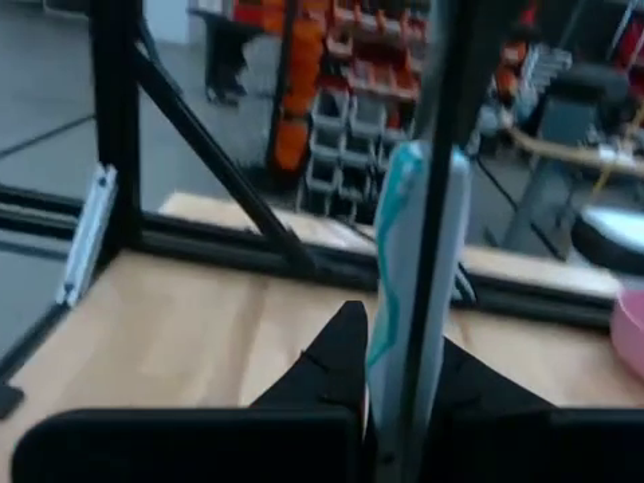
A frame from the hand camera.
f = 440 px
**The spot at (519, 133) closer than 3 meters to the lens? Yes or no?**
yes

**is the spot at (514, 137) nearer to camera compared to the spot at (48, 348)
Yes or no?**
no

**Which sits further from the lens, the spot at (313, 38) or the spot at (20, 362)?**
spot at (313, 38)

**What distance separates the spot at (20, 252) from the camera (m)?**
1.77

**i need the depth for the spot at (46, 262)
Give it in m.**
1.75

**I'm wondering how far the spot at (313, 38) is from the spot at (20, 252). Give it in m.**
1.66

